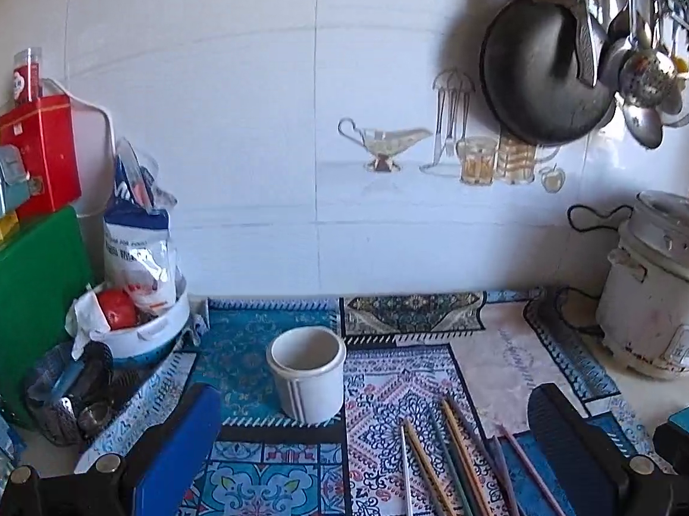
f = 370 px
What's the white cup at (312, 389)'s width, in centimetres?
8.0
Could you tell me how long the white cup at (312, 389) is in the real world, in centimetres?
12.2
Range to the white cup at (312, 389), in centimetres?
39.5
